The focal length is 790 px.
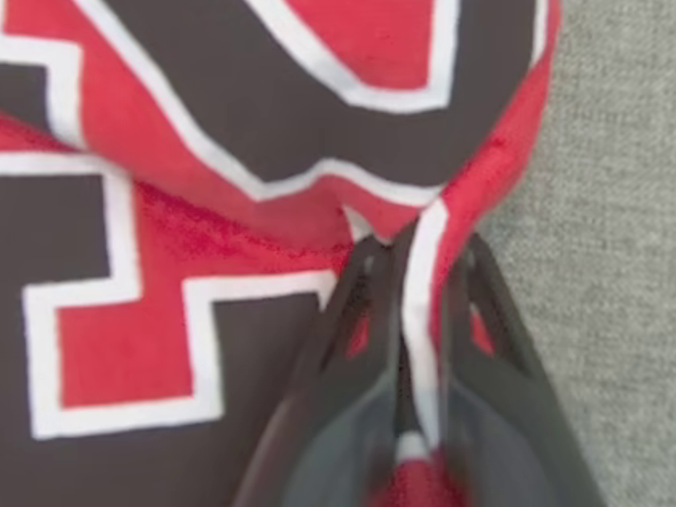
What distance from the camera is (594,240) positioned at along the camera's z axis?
4.73 inches

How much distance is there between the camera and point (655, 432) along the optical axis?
117 mm

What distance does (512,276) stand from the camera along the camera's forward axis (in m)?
0.121

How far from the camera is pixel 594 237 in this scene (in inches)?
4.73

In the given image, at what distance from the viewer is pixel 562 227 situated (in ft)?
0.396

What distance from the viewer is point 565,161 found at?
12.1cm

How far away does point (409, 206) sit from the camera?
0.100 metres

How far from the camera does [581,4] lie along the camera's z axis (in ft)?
0.405
